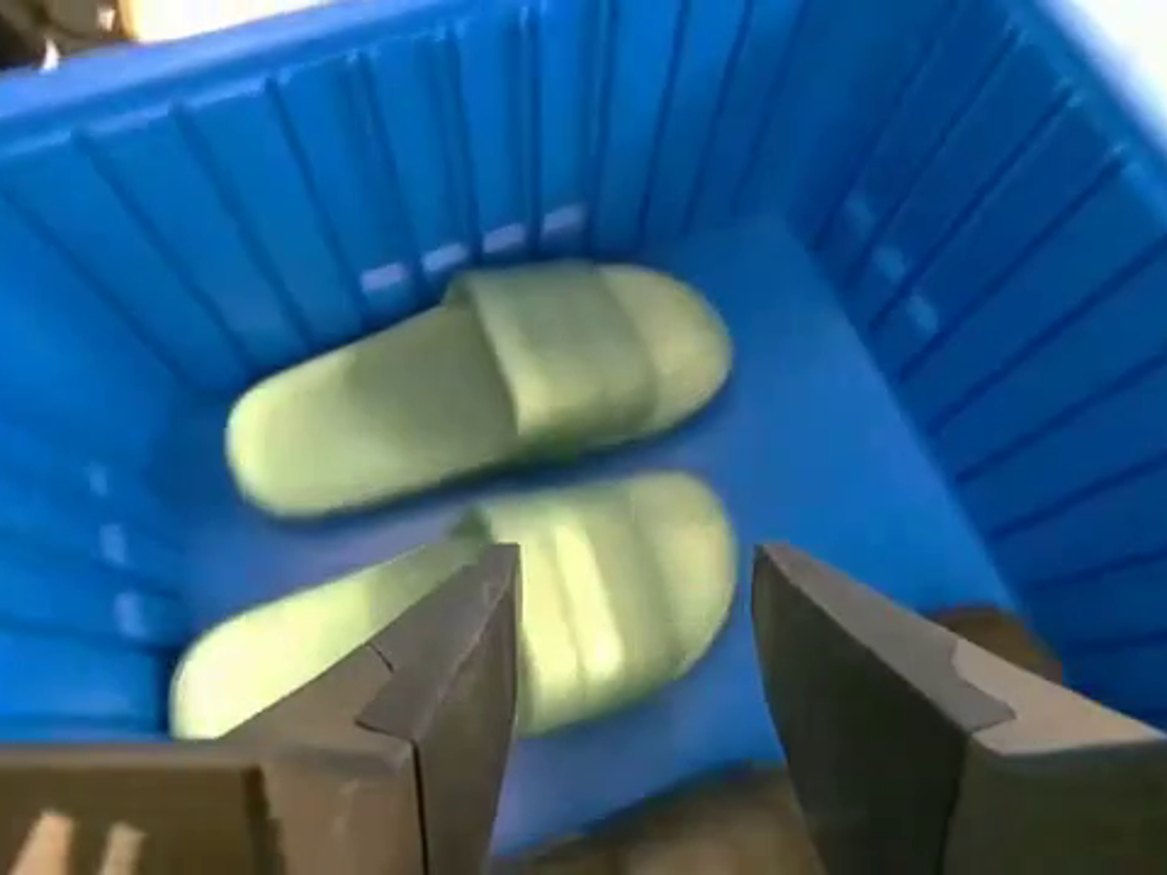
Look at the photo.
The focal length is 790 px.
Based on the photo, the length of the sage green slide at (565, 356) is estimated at 9.9 in.
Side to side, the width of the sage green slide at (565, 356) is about 3.8 in.
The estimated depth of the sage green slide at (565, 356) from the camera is 14.7 in.
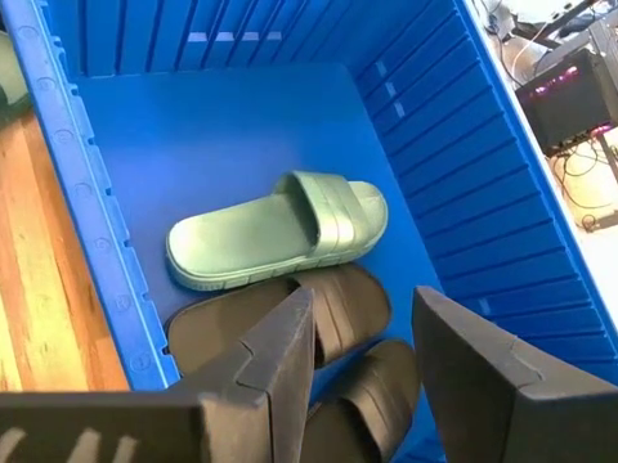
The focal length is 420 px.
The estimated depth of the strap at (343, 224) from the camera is 17.2 in.
